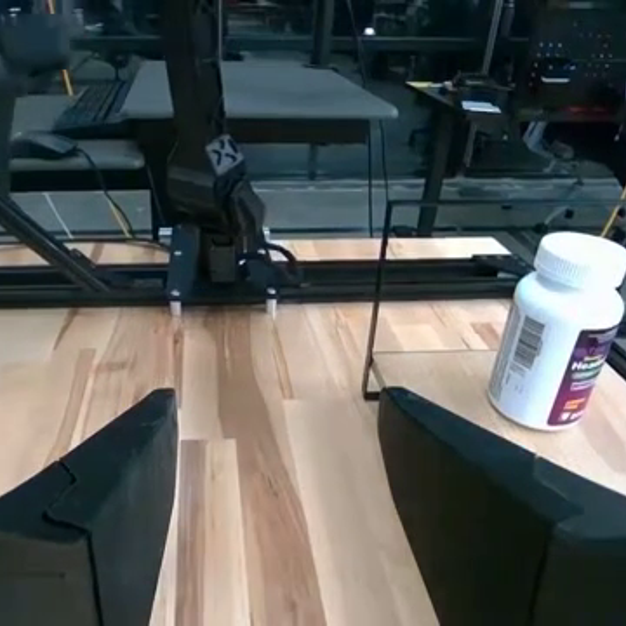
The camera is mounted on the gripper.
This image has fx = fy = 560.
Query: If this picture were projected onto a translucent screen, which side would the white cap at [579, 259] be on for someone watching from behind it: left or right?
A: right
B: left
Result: B: left
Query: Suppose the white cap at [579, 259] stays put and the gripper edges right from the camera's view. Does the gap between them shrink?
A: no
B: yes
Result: B: yes
